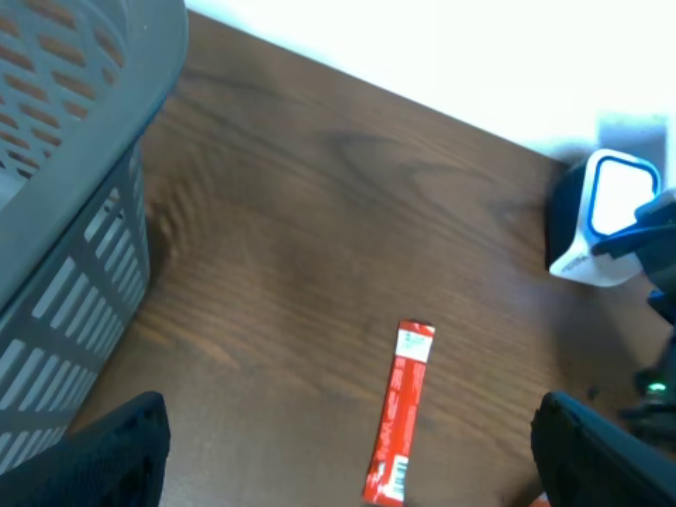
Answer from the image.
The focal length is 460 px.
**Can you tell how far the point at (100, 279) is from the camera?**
26.5 cm.

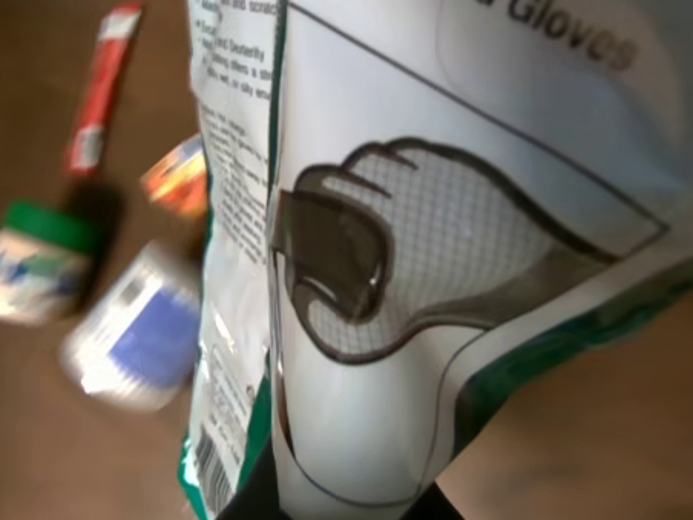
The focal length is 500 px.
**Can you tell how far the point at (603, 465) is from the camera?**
29.5 cm.

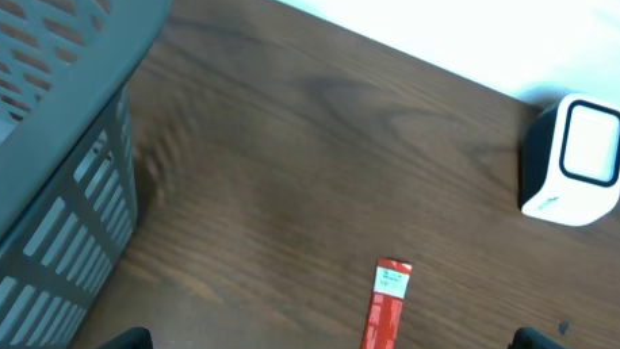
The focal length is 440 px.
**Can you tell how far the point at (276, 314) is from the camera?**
39.2 cm.

